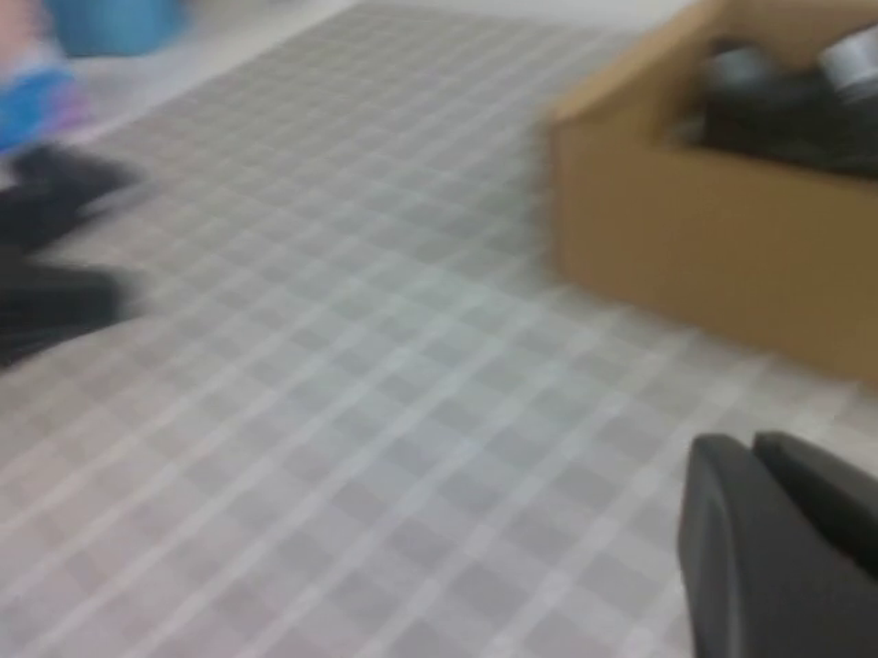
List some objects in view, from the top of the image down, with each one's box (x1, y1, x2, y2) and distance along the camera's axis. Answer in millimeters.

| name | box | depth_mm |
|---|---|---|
| brown cardboard box | [551, 0, 878, 384] | 439 |
| black object | [702, 40, 878, 178] | 556 |
| black object | [11, 144, 141, 215] | 750 |

